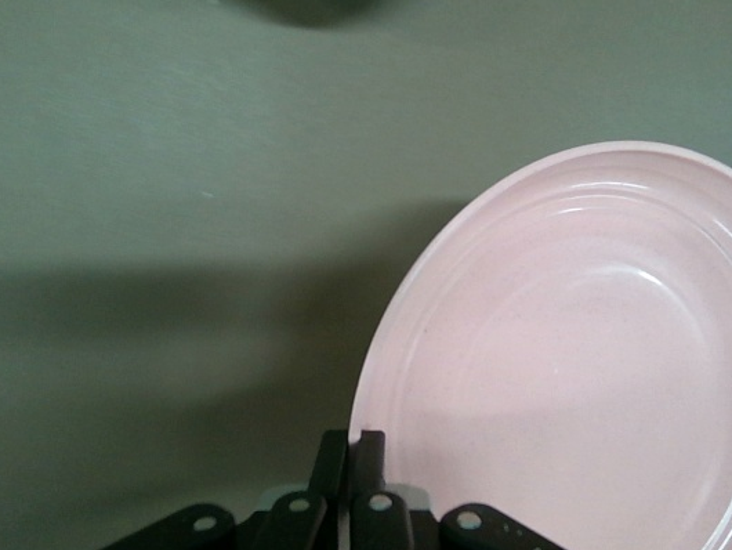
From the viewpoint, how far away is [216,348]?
0.25m

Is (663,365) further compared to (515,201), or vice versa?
(663,365)

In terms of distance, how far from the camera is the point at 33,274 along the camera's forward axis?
0.22 meters

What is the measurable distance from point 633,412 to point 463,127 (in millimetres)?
157

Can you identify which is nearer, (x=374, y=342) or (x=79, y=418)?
(x=374, y=342)

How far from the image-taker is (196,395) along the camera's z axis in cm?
24.6

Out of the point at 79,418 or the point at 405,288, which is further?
the point at 79,418

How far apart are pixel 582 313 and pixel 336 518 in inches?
3.98

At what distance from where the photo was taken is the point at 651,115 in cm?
30.9

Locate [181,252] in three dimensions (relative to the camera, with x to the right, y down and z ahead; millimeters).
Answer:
(-80, -10, 236)

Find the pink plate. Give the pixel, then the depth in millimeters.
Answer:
(602, 365), 180 millimeters

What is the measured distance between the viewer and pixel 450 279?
15.9 cm

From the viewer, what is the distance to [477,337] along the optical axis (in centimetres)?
16.7

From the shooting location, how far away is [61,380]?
8.94 inches

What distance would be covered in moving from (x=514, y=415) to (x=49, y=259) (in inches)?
7.47

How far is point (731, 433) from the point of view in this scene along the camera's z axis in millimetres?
196

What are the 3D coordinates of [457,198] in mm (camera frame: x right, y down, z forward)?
(48, -40, 275)

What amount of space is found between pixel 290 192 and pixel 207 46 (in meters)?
0.07
